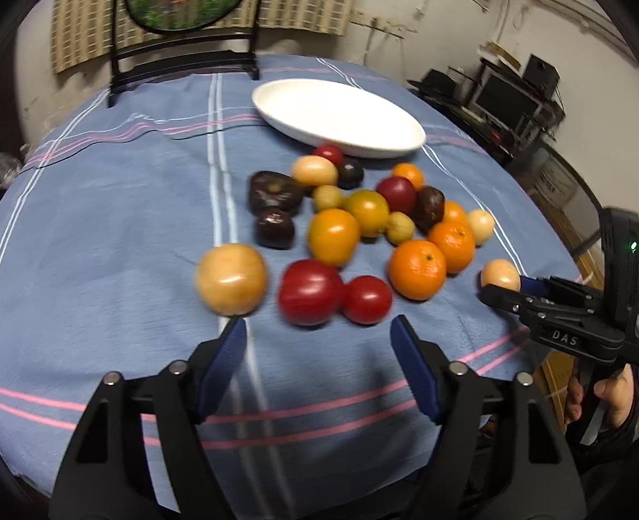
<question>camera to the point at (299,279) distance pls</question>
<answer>13.4 cm</answer>
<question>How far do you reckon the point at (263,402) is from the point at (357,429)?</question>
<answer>5.0 cm</answer>
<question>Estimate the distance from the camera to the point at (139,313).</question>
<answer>12.5 cm</answer>
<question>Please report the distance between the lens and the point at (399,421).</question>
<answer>11.2 cm</answer>
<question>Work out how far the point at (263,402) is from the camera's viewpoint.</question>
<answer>11.1 cm</answer>
